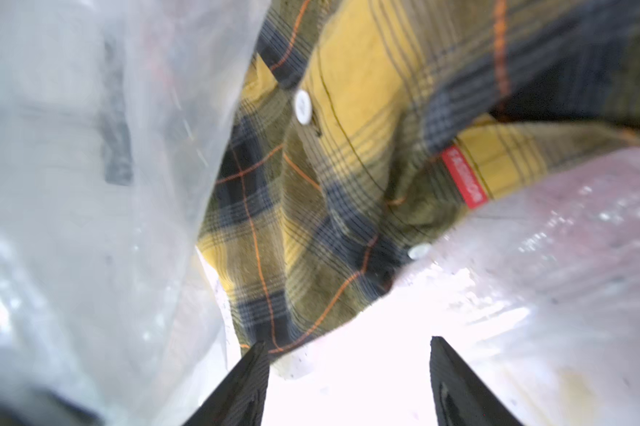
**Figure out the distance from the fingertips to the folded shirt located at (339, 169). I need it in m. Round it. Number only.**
0.07

